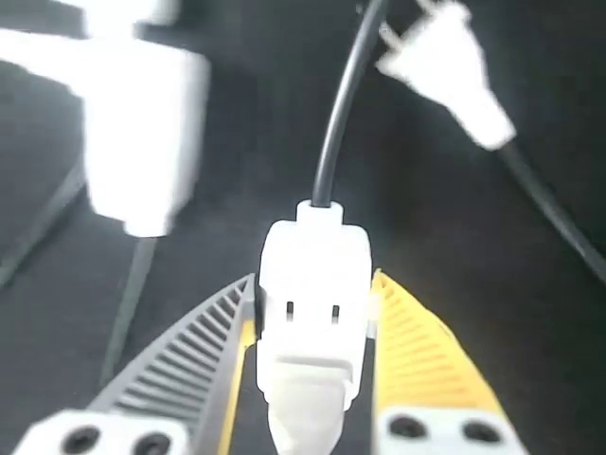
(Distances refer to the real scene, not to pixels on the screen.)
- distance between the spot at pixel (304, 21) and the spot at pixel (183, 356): 9.9 centimetres
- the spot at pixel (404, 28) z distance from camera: 12.6 centimetres
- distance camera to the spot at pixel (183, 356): 9.3 centimetres
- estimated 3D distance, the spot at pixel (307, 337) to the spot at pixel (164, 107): 7.2 centimetres
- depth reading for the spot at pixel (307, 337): 11.5 centimetres
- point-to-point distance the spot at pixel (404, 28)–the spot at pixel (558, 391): 13.2 centimetres
